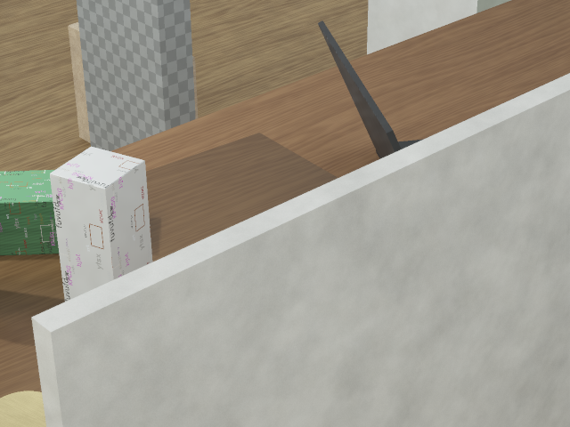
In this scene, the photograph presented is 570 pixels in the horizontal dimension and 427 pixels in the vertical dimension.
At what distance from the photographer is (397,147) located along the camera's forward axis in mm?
1337

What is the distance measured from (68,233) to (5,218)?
0.809ft

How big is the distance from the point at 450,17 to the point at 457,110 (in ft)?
2.45

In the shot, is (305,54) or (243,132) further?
(305,54)

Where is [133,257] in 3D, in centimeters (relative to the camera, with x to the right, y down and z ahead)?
(-16.1, 4.7, 126.6)

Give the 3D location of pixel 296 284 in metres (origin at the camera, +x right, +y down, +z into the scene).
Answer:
(0.007, 0.048, 0.804)

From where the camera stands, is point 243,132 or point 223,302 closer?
point 223,302

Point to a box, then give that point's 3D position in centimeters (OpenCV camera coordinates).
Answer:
[101,219], at (-18.6, 0.6, 121.2)

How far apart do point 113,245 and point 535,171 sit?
18.37 inches

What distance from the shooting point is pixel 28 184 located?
1492 mm

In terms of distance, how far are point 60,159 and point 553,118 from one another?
8.166 feet

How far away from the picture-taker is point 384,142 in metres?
1.45

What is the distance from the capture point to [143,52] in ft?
8.78

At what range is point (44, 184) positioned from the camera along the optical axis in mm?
1491

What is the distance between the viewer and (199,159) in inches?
67.38

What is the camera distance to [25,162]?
328.2 centimetres

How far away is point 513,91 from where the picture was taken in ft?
6.28

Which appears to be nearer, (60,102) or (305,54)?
(60,102)
